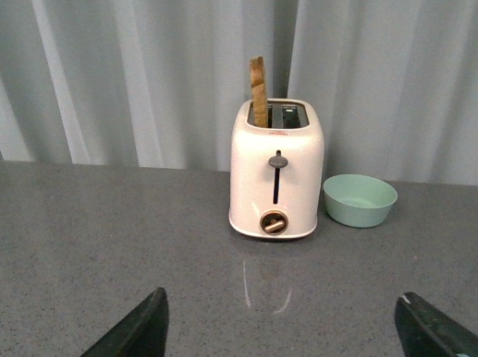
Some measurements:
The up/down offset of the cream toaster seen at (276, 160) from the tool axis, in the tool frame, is 89 millimeters down.
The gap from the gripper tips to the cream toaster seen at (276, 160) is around 370 millimeters.
